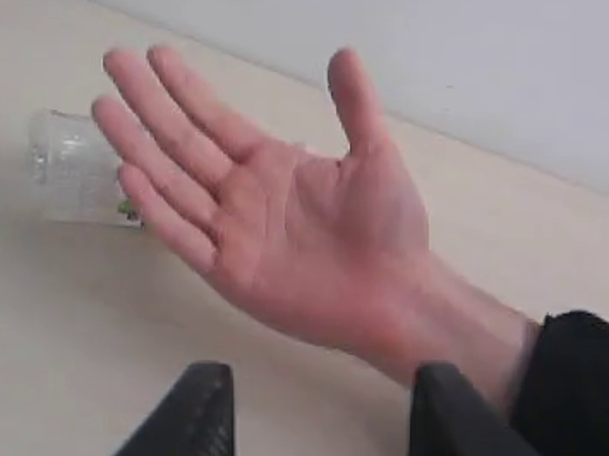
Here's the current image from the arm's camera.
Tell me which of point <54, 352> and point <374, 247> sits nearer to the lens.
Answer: Point <374, 247>.
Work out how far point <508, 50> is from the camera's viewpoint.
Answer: 68.5 cm.
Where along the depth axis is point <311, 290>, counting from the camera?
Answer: 35.0 cm.
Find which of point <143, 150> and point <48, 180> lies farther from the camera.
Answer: Point <48, 180>.
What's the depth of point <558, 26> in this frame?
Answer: 65.9 cm.
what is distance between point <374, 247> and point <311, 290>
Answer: 3.2 cm.
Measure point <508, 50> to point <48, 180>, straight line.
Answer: 38.8 cm.
